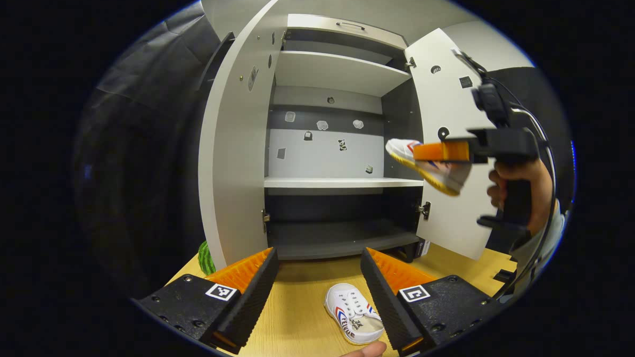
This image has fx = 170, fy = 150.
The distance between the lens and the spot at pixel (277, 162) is 621 mm.
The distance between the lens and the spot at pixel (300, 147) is 631 mm.
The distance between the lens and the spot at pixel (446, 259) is 413 mm.
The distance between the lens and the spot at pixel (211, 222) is 111 mm.
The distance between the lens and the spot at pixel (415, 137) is 470 mm.
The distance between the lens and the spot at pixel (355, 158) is 675 mm.
